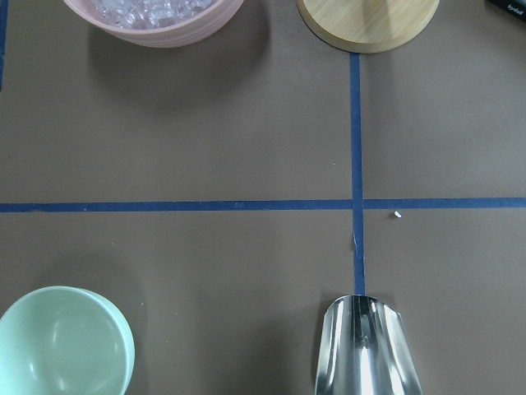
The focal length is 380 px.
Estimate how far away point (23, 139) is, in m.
0.422
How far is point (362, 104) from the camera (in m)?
0.389
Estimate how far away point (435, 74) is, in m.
0.384
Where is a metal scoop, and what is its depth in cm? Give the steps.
Pixel: (364, 360)
Endpoints: (320, 345), (407, 345)
Size in the image = 407 - 320 = 87 px
Physical size: about 8.0 cm
Depth = focal length * physical size / size in the image = 380 * 8.0 / 87 = 34.9 cm
